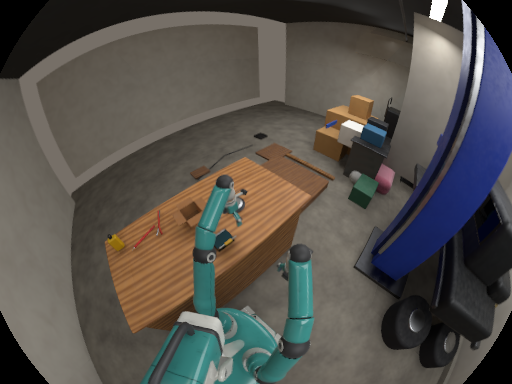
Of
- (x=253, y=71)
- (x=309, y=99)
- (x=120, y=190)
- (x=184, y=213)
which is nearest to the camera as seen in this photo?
(x=184, y=213)

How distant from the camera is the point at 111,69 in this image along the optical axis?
2764 millimetres

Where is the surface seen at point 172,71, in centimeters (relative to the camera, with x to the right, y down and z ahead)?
(-282.0, -407.0, 424.5)

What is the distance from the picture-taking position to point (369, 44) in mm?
2709

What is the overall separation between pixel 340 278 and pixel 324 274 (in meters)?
0.204

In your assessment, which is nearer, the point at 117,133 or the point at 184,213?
the point at 184,213

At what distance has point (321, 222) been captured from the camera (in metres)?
2.179

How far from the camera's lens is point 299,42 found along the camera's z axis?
4228 mm

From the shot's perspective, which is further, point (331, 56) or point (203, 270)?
point (331, 56)

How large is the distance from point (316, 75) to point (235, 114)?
321.4 cm

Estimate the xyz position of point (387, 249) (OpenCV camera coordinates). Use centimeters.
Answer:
(139.5, 61.0, 135.4)

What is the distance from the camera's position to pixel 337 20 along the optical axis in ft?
8.908

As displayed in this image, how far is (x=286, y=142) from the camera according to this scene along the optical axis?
382.1cm

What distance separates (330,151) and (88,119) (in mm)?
6797

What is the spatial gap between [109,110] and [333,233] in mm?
6515

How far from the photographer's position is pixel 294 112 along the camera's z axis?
556.4 centimetres

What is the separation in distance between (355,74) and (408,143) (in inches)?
126.85

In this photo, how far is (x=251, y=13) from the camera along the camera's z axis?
295.5 cm

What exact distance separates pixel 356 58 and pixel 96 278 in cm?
769.7

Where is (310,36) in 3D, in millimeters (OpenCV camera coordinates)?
(1837, -5242, 3815)

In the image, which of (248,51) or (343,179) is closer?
(343,179)

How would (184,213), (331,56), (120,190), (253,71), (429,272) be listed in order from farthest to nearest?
(253,71) > (331,56) > (120,190) > (429,272) > (184,213)

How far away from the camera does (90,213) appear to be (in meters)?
2.331
